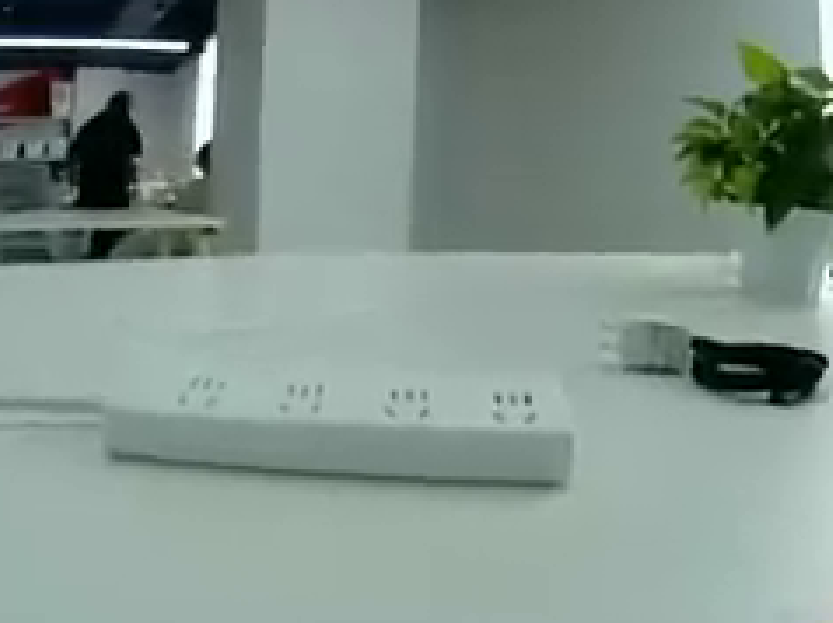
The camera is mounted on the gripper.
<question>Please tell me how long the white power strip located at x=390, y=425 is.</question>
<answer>7.8 inches</answer>
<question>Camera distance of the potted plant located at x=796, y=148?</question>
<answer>34.8 inches</answer>
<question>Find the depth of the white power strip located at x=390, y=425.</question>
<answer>11.7 inches</answer>
